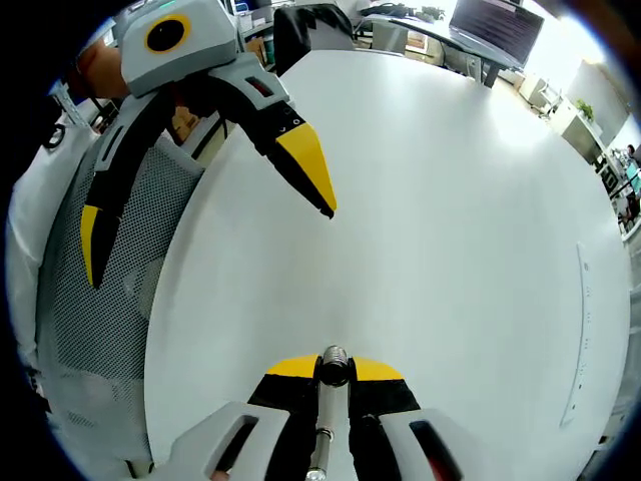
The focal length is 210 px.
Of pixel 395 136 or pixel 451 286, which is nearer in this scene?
pixel 451 286

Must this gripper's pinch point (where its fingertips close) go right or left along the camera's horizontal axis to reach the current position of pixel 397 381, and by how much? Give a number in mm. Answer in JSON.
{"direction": "right", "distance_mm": 24}

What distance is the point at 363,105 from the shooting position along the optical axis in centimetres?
24.4

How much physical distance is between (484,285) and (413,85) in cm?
35.5

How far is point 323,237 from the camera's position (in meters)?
0.182

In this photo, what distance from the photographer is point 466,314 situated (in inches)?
6.09

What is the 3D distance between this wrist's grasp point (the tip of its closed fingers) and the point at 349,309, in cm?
4.4

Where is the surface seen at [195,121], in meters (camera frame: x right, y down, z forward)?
(-1.012, -1.010, 1.114)

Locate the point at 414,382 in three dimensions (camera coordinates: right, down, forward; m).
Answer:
(0.067, 0.102, 0.140)

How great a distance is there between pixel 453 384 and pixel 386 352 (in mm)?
73

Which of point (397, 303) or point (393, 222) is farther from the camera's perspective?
point (393, 222)

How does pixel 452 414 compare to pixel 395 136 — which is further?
pixel 395 136

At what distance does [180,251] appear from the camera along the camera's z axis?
0.185m

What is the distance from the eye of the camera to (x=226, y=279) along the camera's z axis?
174mm

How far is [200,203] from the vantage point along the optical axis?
0.202 m

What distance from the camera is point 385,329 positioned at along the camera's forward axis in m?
0.156

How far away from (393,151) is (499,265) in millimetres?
168

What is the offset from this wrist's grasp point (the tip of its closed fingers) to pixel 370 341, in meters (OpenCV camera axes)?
(0.027, 0.004, 0.028)

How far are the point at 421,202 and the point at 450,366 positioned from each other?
0.153m

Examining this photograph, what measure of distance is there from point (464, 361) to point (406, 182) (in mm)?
180

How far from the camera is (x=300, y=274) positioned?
0.568 feet

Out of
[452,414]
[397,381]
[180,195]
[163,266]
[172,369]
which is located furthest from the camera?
[180,195]

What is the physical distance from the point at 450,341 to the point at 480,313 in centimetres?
4.1

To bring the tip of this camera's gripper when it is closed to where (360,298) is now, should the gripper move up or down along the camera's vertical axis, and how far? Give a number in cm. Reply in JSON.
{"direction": "up", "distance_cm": 2.9}

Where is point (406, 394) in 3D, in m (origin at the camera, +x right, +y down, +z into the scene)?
(0.029, 0.053, 0.065)

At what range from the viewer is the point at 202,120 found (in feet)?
3.848

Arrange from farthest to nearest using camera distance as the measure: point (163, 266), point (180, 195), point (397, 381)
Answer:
point (180, 195)
point (163, 266)
point (397, 381)
